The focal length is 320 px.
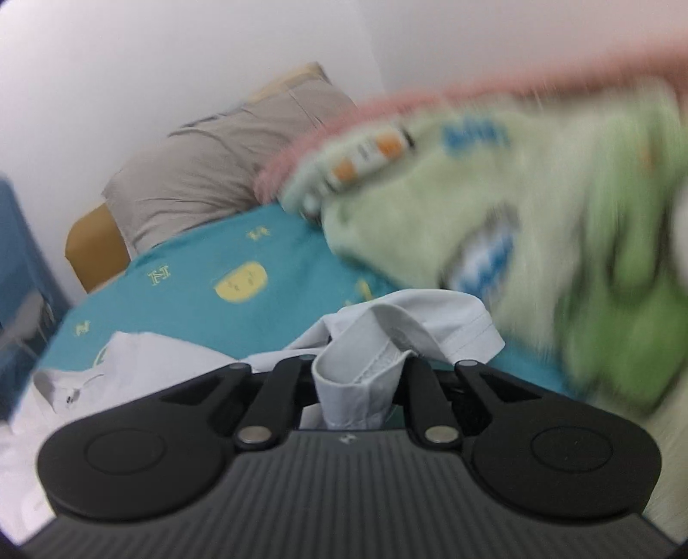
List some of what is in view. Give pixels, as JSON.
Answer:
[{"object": "bunched sleeve", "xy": [387, 335]}]

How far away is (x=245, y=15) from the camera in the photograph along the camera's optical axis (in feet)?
2.298

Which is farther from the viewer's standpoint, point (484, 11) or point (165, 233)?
point (165, 233)

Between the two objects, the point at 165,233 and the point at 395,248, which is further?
the point at 165,233

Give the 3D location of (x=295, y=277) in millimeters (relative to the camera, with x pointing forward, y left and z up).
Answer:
(365, 62, -11)

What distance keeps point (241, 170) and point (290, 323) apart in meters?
0.496

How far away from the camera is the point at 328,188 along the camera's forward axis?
0.371m

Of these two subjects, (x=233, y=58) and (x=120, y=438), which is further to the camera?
(x=233, y=58)

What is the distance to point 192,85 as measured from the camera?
735 millimetres

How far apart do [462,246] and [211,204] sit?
580mm

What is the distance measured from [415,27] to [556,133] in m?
0.668

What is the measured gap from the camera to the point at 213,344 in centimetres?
29.1

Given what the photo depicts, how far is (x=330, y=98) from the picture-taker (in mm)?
754

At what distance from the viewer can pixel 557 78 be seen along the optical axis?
0.730 ft

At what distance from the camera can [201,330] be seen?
0.315 meters

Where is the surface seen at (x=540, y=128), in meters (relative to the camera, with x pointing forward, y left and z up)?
(0.222, -0.166, 0.121)

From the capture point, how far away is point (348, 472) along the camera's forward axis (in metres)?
0.048
